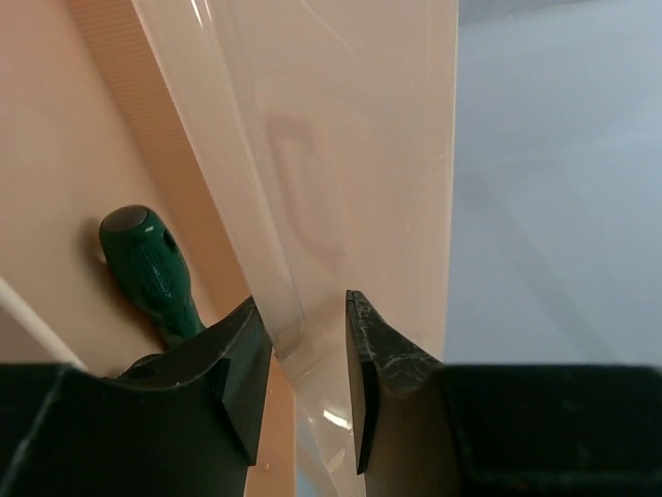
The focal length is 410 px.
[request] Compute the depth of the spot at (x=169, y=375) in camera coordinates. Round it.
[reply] Close to 7 cm.
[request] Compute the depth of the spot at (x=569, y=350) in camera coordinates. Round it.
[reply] That's 75 cm.
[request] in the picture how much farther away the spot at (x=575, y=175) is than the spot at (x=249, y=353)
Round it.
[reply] That's about 62 cm.
